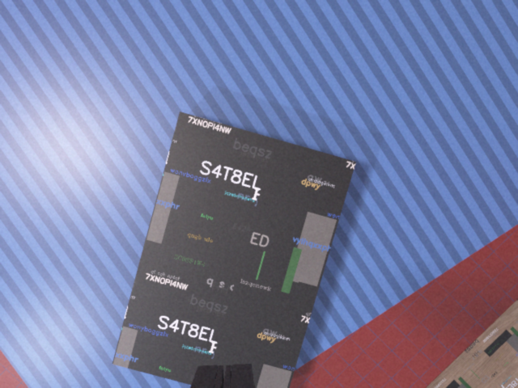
> Work out whether, in its camera frame, the gripper shifts up or down to point straight at the surface at [464, 190].
up
> Is the gap between the fingertips and the book smaller than 370 millimeters?
Yes
> For alignment with the surface at [438, 14], how should the TCP move sideways and vertically in the tool frame? In mm, please. Positive means left and down.
(-163, -195)
> With 500 millimeters more along my pointing direction, would I still be short of the surface at [438, 14]?
No
> Please report the distance between the fingertips and the surface at [33, 288]. In mm, please.
276
> How far forward until the jaws are level with the surface at [464, 190]? In mm, please.
210
> The surface at [464, 190] — left of the gripper or not?
No
